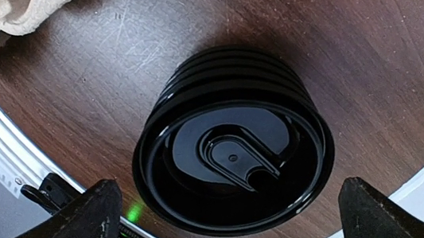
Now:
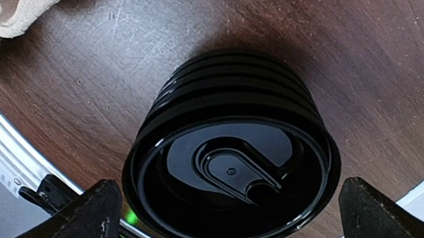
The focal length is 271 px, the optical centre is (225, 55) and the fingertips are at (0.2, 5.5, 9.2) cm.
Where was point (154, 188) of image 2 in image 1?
[162, 174]
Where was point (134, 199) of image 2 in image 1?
[142, 185]
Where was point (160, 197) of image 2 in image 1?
[167, 183]
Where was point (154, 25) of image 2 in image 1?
[158, 25]
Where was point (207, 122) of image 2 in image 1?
[211, 106]
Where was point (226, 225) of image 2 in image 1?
[229, 211]
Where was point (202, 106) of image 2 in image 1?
[208, 92]
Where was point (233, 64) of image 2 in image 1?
[234, 58]
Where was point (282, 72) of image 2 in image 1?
[278, 65]
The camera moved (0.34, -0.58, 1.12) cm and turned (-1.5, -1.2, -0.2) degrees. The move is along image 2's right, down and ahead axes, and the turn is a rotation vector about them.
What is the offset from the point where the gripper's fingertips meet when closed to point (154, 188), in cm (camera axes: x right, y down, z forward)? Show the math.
In image 1: (162, 174)
Lens distortion: too large to triangulate
Depth ≈ 10.5 cm
Right of the camera ≈ -3.1 cm
Down from the camera ≈ 5.8 cm
Offset = (right, down, depth) - fingertips = (-3.1, 5.8, 10.5) - (0.2, 5.5, 9.2) = (-3.3, 0.3, 1.3) cm
Between the fingers? maybe
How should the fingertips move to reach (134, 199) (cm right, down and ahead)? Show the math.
In image 1: (142, 185)
Lens distortion: too large to triangulate
Depth ≈ 9.7 cm
Right of the camera ≈ -3.8 cm
Down from the camera ≈ 5.9 cm
Offset = (right, down, depth) - fingertips = (-3.8, 5.9, 9.7) - (0.2, 5.5, 9.2) = (-4.0, 0.4, 0.5) cm
Between the fingers? maybe
